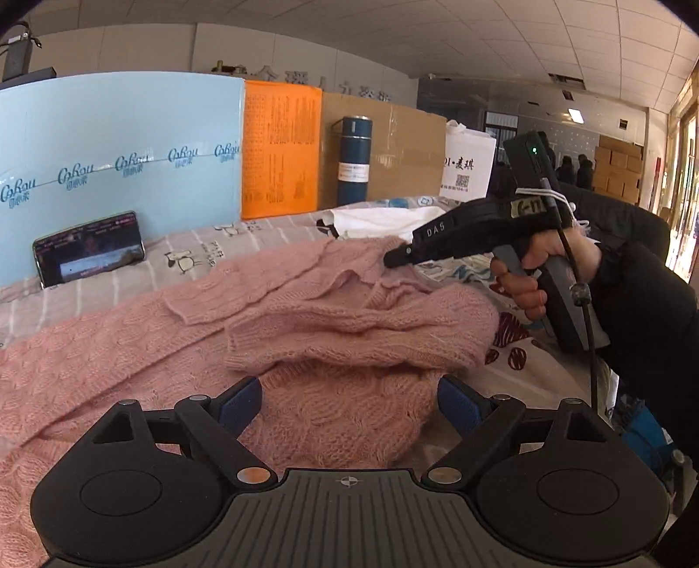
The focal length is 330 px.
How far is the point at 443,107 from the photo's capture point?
17.303 feet

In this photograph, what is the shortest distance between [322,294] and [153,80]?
1.307 ft

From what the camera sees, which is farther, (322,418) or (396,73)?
(396,73)

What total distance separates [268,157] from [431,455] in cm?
61.7

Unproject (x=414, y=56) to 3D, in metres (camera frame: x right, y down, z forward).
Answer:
(1.009, -3.869, 4.016)

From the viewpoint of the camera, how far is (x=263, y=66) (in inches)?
137.32

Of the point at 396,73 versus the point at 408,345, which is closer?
the point at 408,345

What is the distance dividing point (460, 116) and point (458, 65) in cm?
125.9

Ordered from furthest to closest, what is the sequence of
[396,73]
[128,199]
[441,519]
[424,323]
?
[396,73]
[128,199]
[424,323]
[441,519]

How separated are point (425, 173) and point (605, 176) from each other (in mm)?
3631

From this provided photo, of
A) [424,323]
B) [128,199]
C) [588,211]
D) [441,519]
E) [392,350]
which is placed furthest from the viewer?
[588,211]

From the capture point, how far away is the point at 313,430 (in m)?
0.142

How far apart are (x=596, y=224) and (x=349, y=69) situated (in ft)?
15.389

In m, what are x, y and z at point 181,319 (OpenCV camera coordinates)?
(-0.128, 0.013, 0.223)

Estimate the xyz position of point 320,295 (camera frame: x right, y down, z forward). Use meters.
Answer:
(-0.026, -0.005, 0.285)

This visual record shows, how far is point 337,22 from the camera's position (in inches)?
117.85

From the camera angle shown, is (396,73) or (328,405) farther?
(396,73)

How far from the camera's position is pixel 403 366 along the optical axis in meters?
0.177

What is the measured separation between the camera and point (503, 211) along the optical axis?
0.218 m

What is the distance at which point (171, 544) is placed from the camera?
3.7 cm

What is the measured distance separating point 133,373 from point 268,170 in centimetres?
53.7

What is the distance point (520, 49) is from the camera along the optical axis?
275.4 cm

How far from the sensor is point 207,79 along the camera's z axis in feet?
1.276
